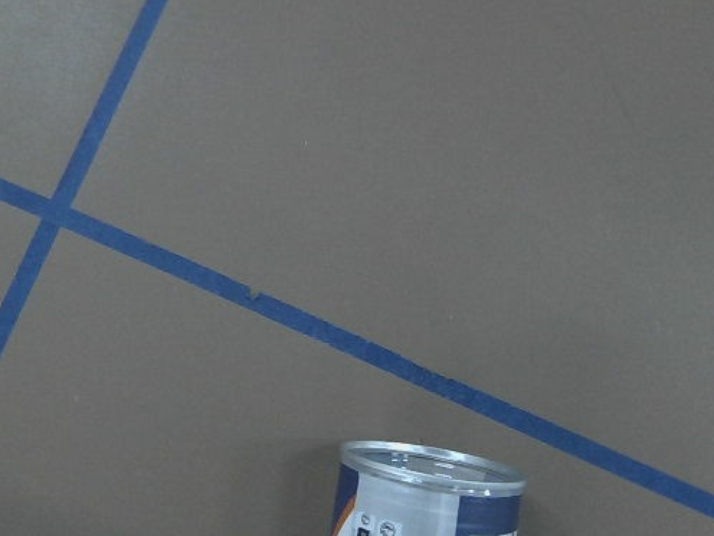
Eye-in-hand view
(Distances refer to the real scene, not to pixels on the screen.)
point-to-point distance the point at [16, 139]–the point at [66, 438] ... 14.7 cm
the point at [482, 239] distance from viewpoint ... 32.8 cm
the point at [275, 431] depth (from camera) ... 31.1 cm
